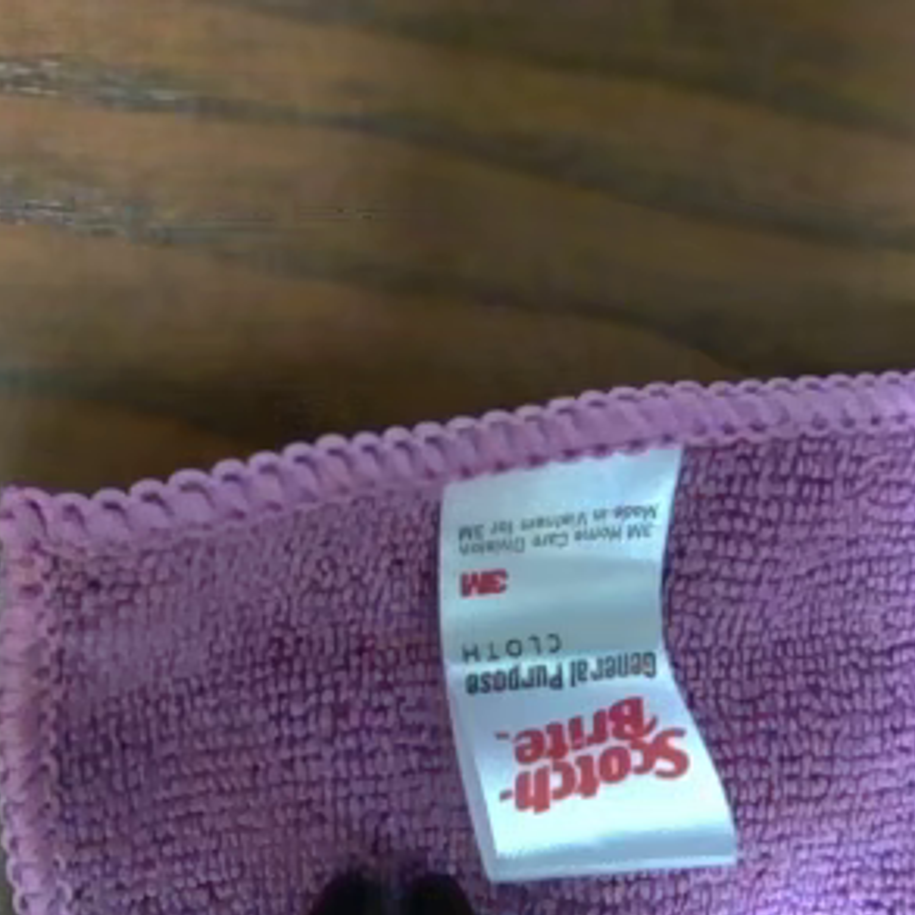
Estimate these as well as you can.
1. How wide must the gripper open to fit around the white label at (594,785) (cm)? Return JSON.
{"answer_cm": 2.1}
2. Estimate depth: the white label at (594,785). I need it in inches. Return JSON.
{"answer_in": 3.7}
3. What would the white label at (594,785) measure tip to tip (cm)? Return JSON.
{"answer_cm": 3.9}
